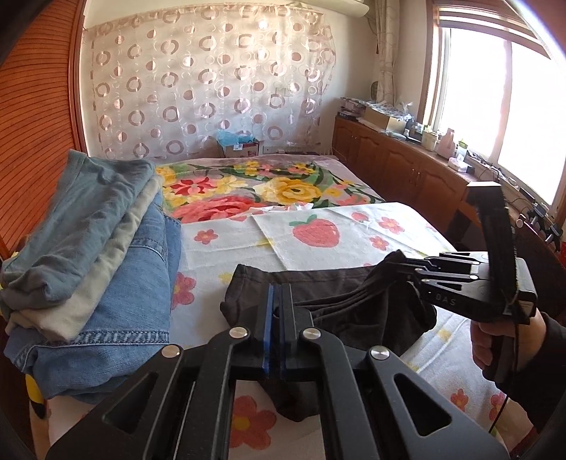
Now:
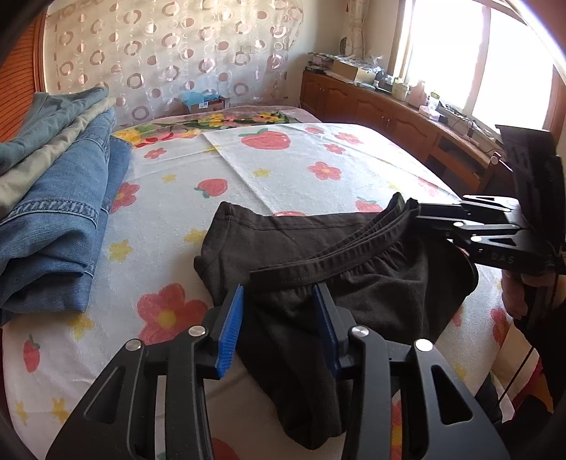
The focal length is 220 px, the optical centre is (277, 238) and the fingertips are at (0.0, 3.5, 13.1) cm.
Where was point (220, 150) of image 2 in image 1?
[273, 245]
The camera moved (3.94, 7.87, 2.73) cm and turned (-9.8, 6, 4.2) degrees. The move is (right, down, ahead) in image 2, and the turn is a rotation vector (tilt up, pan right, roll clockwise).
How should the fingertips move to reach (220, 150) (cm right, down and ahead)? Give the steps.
In image 1: (273, 245)
Lens distortion: too large to triangulate
Estimated depth: about 27.5 cm
Right of the camera: about -7.8 cm
Down from the camera: about -11.9 cm
From the fingertips = (right, down, depth) - fingertips = (-7.8, -11.9, 27.5) - (0.0, 3.5, 13.1) = (-7.8, -15.4, 14.4) cm
Would closing now pinch that exact spot? no
